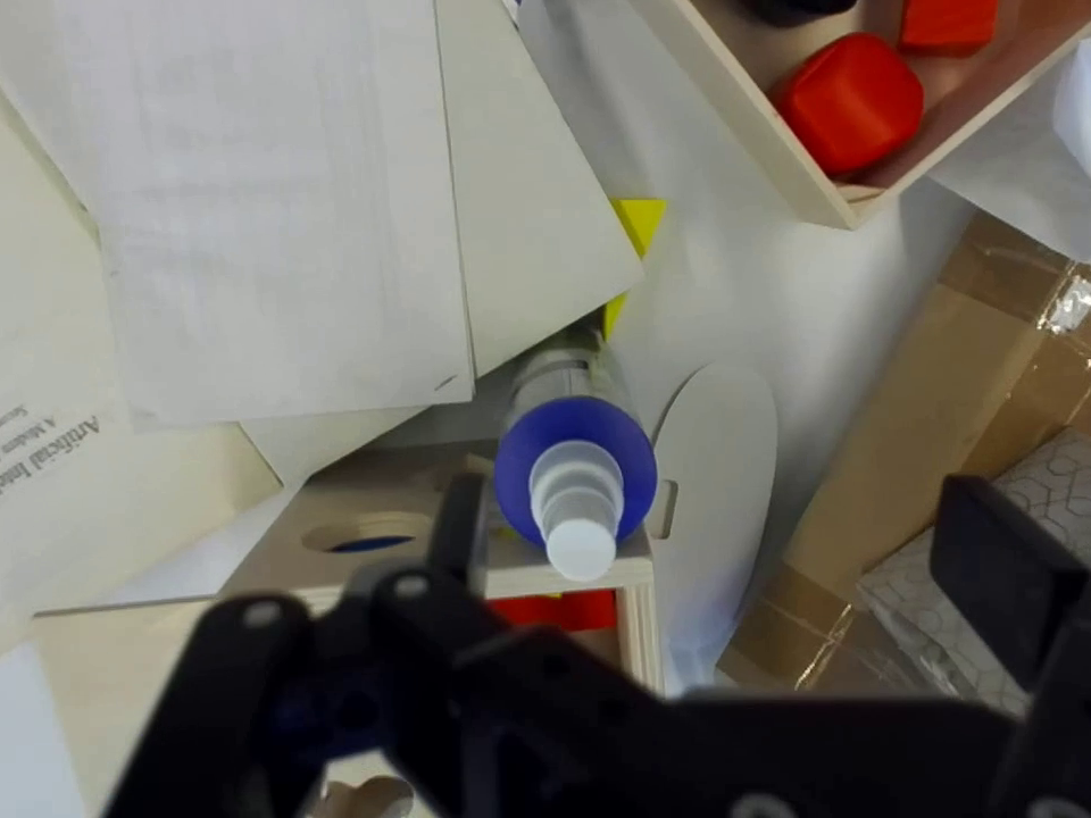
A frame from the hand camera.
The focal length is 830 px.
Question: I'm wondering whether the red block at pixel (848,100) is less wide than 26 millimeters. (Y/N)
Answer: N.

